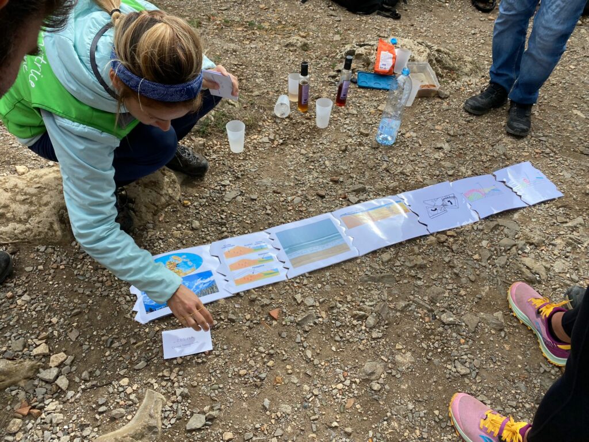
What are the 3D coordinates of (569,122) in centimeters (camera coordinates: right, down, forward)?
(238, -86, 339)

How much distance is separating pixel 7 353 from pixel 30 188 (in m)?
0.88

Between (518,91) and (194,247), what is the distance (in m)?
2.86

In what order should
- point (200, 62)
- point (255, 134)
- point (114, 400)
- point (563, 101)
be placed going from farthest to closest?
1. point (563, 101)
2. point (255, 134)
3. point (114, 400)
4. point (200, 62)

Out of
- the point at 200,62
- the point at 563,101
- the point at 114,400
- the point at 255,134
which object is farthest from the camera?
the point at 563,101

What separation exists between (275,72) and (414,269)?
2306mm

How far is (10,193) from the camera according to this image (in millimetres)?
2156

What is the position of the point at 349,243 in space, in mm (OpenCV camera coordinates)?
(337, 136, 2398)

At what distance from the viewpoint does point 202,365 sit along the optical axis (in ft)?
6.13

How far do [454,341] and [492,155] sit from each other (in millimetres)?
1698

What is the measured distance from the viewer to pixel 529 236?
2.51 m

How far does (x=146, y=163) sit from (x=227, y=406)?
1.27 m

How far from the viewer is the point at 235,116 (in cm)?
312

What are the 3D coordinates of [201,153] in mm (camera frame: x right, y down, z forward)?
(-682, -496, 2869)

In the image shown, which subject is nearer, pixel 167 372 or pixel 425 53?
pixel 167 372

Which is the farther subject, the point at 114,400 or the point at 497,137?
the point at 497,137

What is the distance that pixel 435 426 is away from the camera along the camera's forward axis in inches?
68.6

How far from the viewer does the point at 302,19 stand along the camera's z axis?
4.45m

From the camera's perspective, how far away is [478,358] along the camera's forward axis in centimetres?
196

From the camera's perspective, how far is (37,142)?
6.10ft

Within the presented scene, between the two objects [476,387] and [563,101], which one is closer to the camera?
[476,387]

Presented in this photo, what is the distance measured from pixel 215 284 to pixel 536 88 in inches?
115

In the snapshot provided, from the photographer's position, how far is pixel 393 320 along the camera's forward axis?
2080 mm
